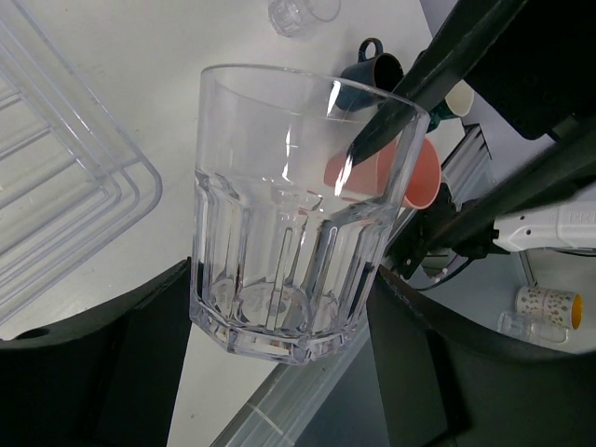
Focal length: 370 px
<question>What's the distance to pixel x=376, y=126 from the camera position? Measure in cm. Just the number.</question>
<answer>10</answer>
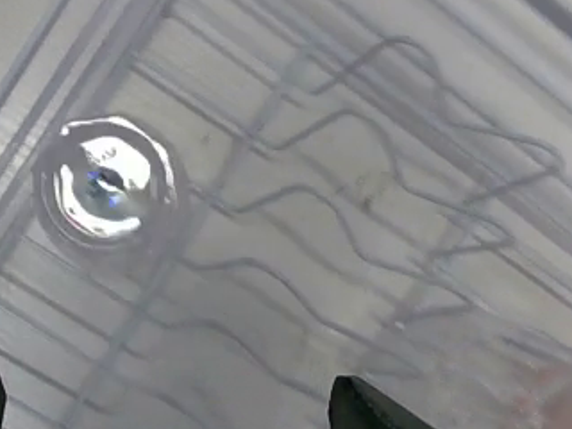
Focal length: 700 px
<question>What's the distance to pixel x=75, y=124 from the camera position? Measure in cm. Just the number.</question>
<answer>30</answer>
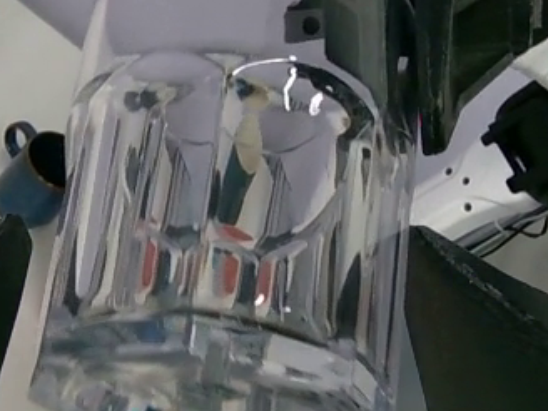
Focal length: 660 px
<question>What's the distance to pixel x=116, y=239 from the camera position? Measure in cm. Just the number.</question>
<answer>11</answer>
